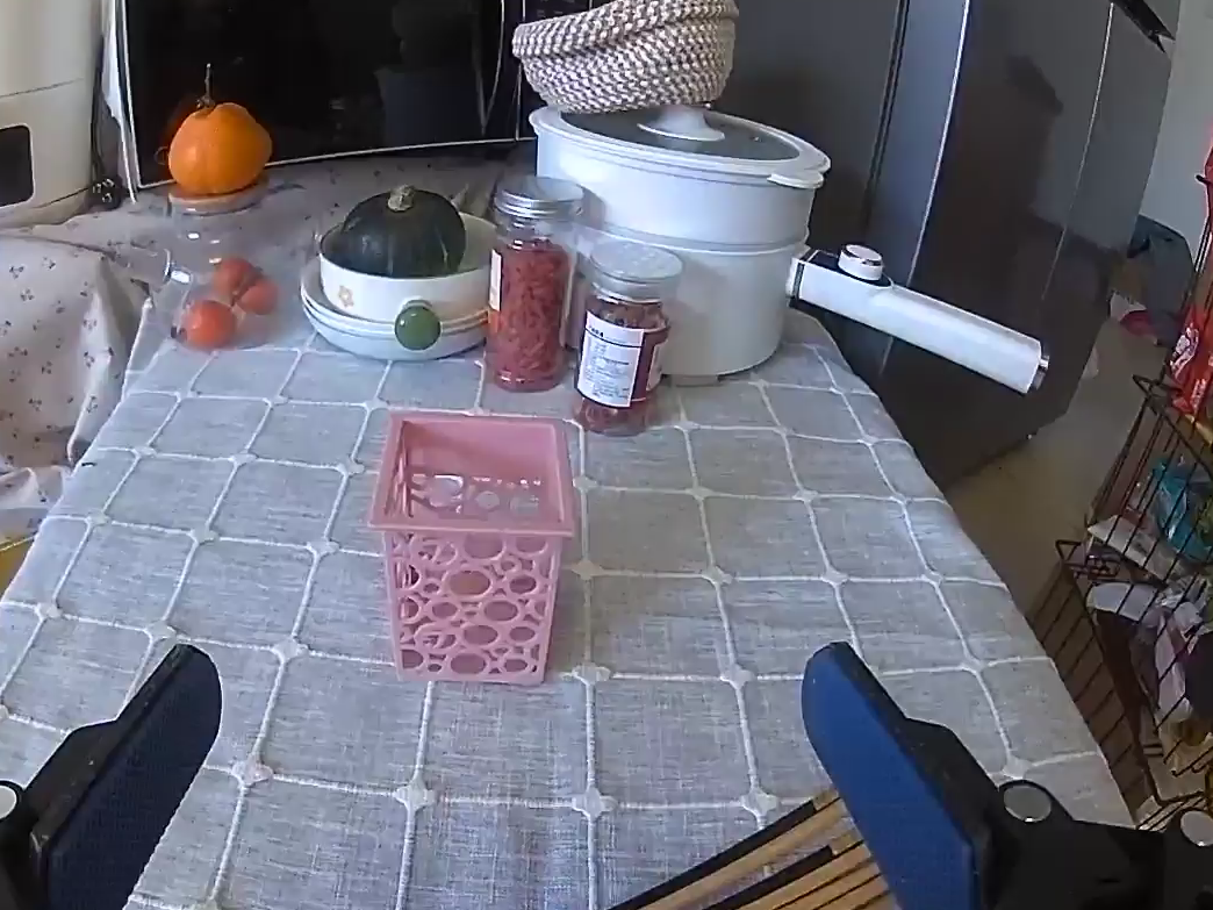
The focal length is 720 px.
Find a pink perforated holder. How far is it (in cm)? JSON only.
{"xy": [487, 531], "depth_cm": 26.1}
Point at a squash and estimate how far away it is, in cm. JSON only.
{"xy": [402, 233], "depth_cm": 52.2}
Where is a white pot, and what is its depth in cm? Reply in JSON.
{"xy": [719, 191], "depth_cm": 43.9}
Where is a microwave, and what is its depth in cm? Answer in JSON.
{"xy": [357, 23], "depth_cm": 54.9}
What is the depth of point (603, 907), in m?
0.23
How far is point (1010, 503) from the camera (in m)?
0.95
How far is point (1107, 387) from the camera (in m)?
1.36
